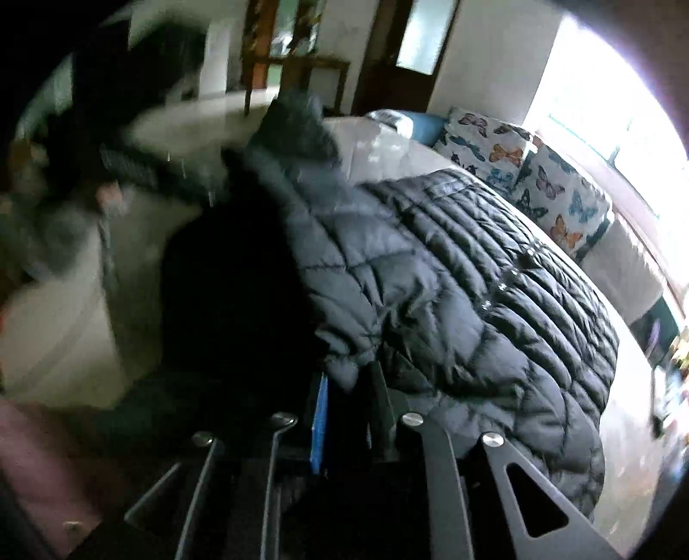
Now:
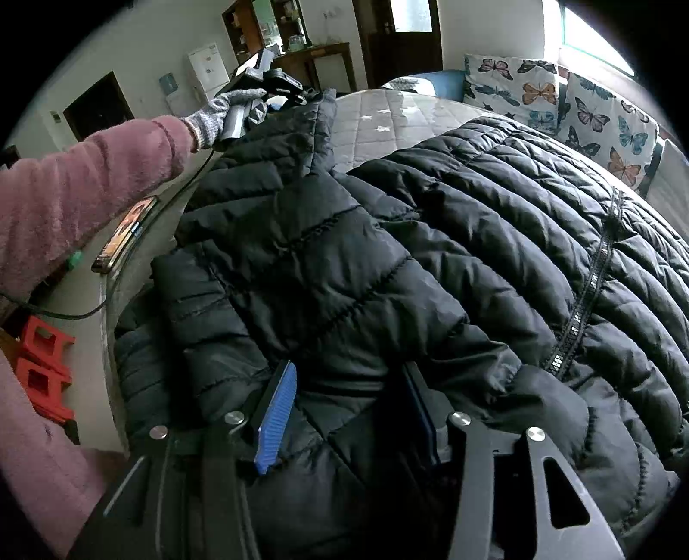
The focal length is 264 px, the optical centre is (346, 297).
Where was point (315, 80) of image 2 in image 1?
[305, 88]
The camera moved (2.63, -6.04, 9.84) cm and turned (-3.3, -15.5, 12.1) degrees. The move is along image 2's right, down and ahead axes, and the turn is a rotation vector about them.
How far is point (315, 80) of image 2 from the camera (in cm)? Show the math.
Match in image 1: (305, 88)
Lens distortion: too large to triangulate
Estimated depth: about 200.4 cm
